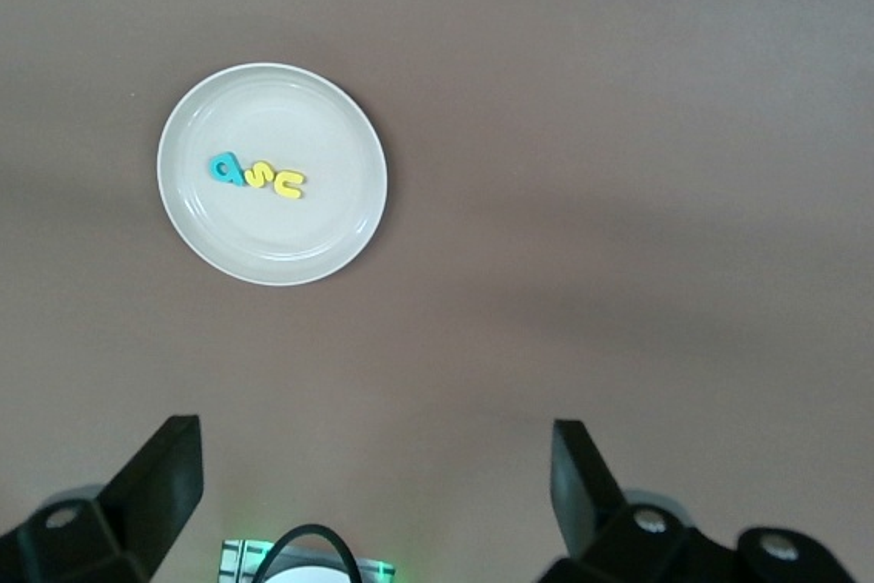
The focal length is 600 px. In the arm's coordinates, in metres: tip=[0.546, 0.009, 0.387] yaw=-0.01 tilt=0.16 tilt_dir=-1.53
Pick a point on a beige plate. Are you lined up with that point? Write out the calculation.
Beige plate: pixel (326, 230)
Spot straight below the gripper: (401, 164)
Error right in the picture: about -0.071 m
Error up in the picture: about -0.060 m
Picture right, in the arm's axes = (cos(yaw), sin(yaw)) = (cos(-0.01), sin(-0.01)) = (1.000, -0.010)
Picture up, in the arm's axes = (-sin(yaw), cos(yaw)) = (0.010, 1.000)
Move = error right * picture right + error up * picture up = -0.071 * (1.000, -0.010) + (-0.060) * (0.010, 1.000) = (-0.072, -0.059) m
New position = tip + move = (0.546, 0.009) + (-0.072, -0.059) = (0.474, -0.050) m
Distance to move = sqrt((-0.072)^2 + (-0.059)^2) = 0.093 m
Lined up (within 0.02 m)? 0.093 >= 0.02, so no
